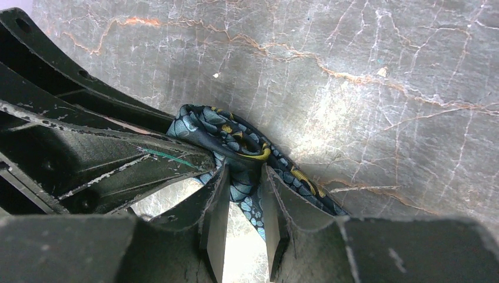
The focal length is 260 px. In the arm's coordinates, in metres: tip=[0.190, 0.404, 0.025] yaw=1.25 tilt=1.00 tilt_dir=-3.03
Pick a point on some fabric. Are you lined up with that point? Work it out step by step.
Fabric: pixel (205, 126)
Spot straight below the gripper: (245, 170)
Gap right in the picture: about -0.019 m
Gap up in the picture: about 0.026 m
Picture right, in the arm's axes = (cos(yaw), sin(yaw)) = (cos(1.25), sin(1.25)) = (0.315, 0.949)
Picture up, in the arm's axes = (-sin(yaw), cos(yaw)) = (-0.949, 0.315)
Move = gap right * picture right + gap up * picture up = -0.019 * (0.315, 0.949) + 0.026 * (-0.949, 0.315) = (-0.031, -0.010) m
New position = tip + move = (0.190, 0.404) + (-0.031, -0.010) = (0.159, 0.394) m
Length of the move = sqrt((-0.031)^2 + (-0.010)^2) = 0.033 m
Lined up (within 0.02 m)? 0.033 >= 0.02, so no
